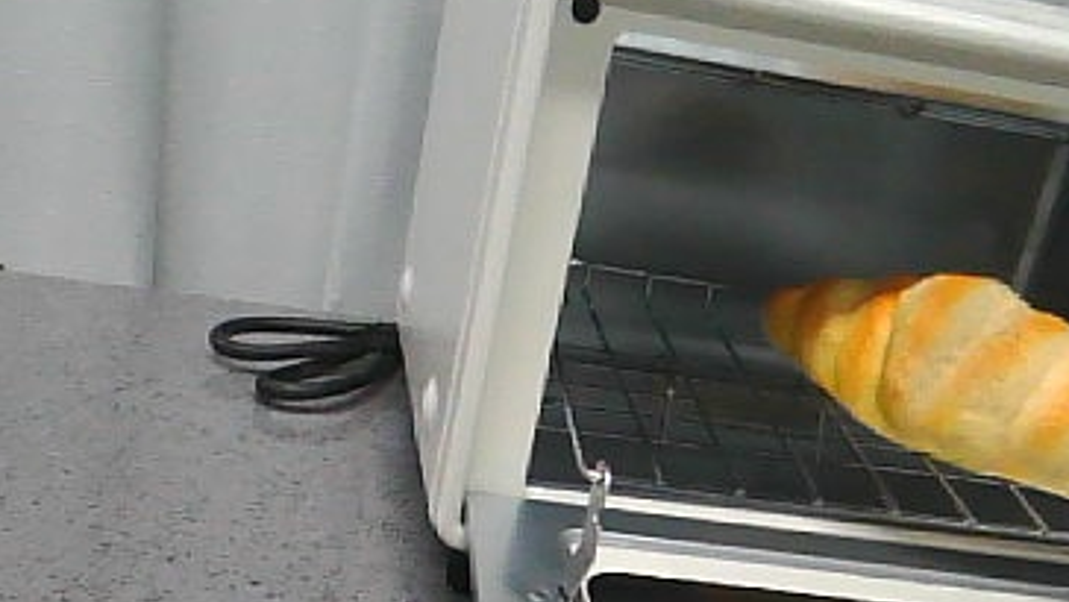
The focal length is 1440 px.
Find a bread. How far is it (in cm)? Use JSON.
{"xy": [947, 362], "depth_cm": 43.4}
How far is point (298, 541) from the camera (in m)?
0.476
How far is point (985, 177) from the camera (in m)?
0.651
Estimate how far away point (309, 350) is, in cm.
61.2
